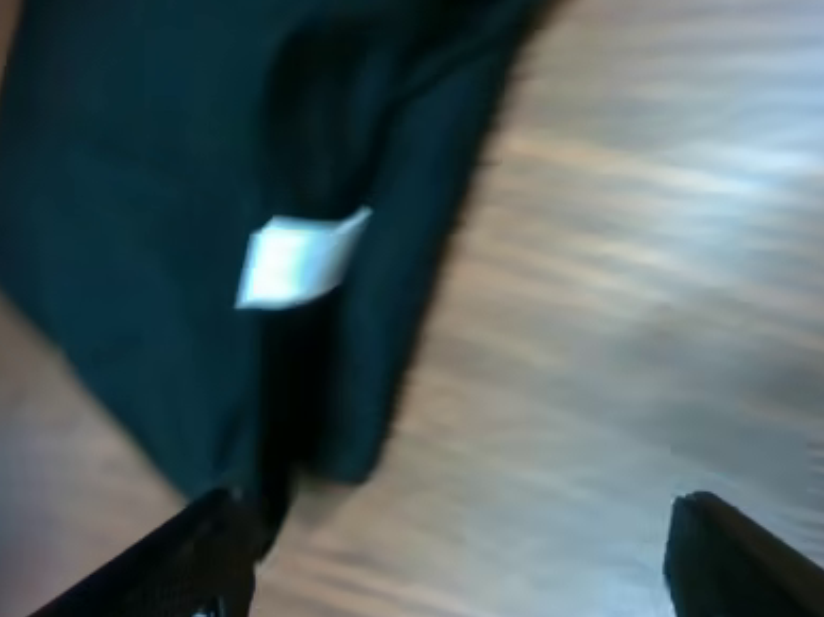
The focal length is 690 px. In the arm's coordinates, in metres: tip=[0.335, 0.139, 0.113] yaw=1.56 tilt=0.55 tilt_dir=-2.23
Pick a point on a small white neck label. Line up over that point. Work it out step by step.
Small white neck label: pixel (301, 260)
Spot straight below the gripper: (643, 354)
Error right in the image: about -0.103 m
Error up in the image: about 0.025 m
Image right, in the arm's axes = (cos(yaw), sin(yaw)) = (cos(1.56), sin(1.56)) = (0.011, 1.000)
Image up, in the arm's axes = (-sin(yaw), cos(yaw)) = (-1.000, 0.011)
Move = error right * image right + error up * image up = -0.103 * (0.011, 1.000) + 0.025 * (-1.000, 0.011) = (-0.026, -0.103) m
Target = tip + move = (0.335, 0.139) + (-0.026, -0.103) = (0.309, 0.036) m
Distance to move = sqrt((-0.026)^2 + (-0.103)^2) = 0.106 m
Already lined up (within 0.02 m)? 0.106 >= 0.02, so no
